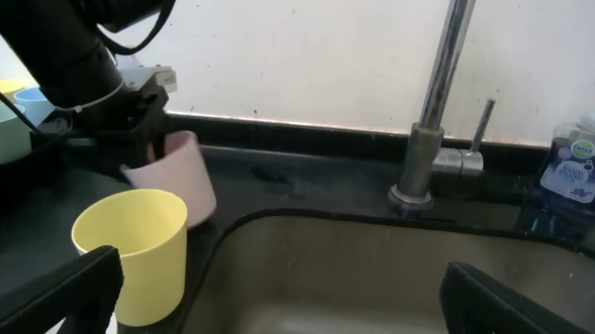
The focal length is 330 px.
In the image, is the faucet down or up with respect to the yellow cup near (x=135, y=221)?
Up.
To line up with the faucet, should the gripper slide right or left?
Right.
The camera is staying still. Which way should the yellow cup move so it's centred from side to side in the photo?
Right.
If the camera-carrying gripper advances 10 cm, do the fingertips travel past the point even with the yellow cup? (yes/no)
No.
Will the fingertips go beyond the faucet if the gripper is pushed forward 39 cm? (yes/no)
Yes.
